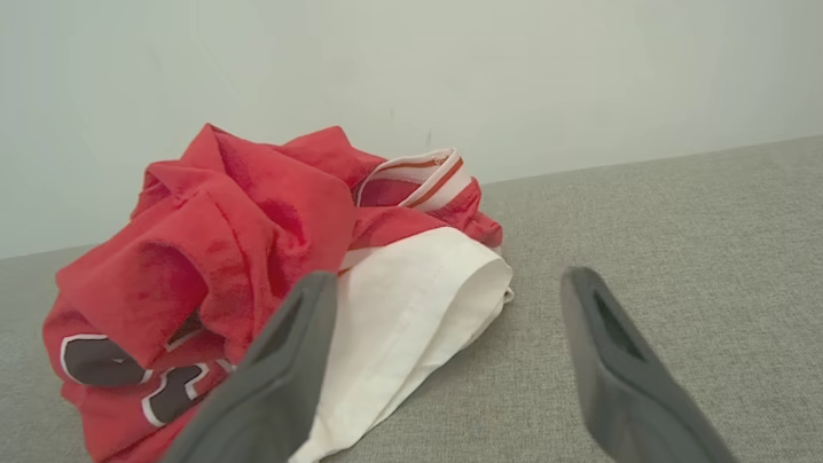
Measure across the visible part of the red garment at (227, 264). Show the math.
True span ≈ 17.5 cm
Edges: (56, 372), (388, 163)
Span in pixels = √((388 − 56)² + (372 − 163)²) = 392 px
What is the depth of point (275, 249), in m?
0.206
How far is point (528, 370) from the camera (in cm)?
24.6
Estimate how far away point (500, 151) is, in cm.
60.6
